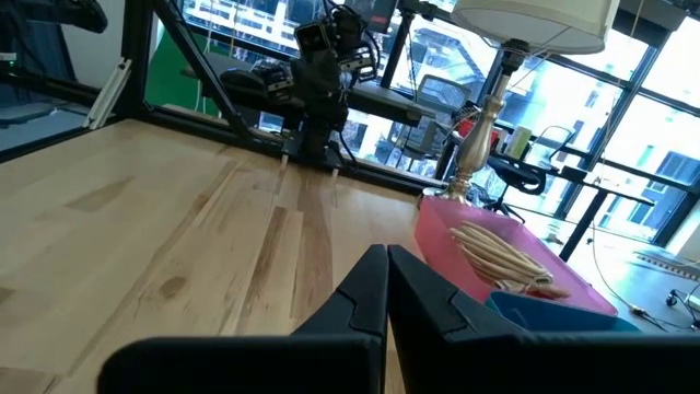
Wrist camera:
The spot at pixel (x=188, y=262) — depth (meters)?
0.36
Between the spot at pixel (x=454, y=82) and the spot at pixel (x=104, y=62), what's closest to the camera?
spot at pixel (x=104, y=62)
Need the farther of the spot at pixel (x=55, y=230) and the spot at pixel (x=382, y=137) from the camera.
spot at pixel (x=382, y=137)
